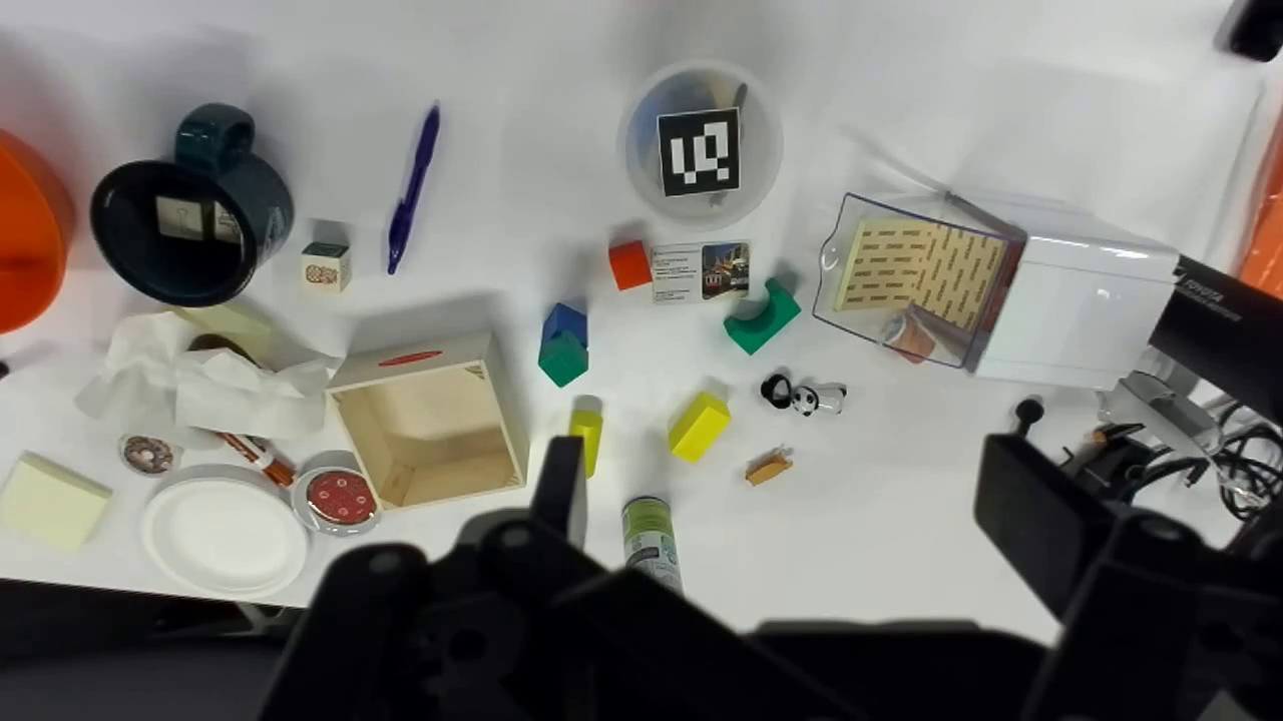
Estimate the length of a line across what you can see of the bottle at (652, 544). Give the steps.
Real size ≈ 4.6 cm
Edges: (625, 548), (674, 542)
Apparent size = √((674 − 625)² + (548 − 542)²) = 49 px
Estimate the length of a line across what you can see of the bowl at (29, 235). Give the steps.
Real size ≈ 12.4 cm
Edges: (38, 152), (38, 317)
Apparent size = 317 − 152 = 165 px
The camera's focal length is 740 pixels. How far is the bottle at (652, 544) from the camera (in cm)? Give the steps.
Depth = focal length × real size / apparent size = 740 × 4.6 / 49 = 69.5 cm
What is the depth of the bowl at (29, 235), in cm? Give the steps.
Depth = focal length × real size / apparent size = 740 × 12.4 / 165 = 55.6 cm
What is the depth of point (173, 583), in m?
0.75
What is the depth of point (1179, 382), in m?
0.69
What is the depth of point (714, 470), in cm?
73.4
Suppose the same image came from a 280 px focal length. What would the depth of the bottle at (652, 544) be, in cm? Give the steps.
Depth = focal length × real size / apparent size = 280 × 4.6 / 49 = 26.3 cm
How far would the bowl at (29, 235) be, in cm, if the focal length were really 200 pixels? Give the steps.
Depth = focal length × real size / apparent size = 200 × 12.4 / 165 = 15.0 cm
